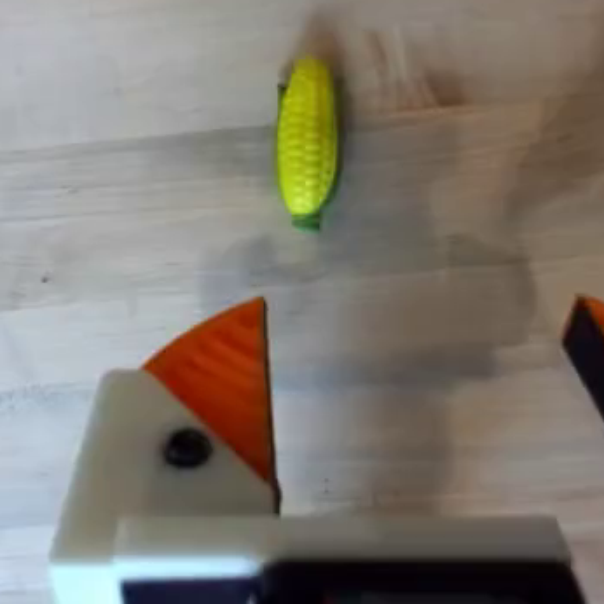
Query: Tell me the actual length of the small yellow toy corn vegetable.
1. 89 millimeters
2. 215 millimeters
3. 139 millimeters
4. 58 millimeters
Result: 1. 89 millimeters
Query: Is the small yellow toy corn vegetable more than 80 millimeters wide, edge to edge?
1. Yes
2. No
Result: 2. No
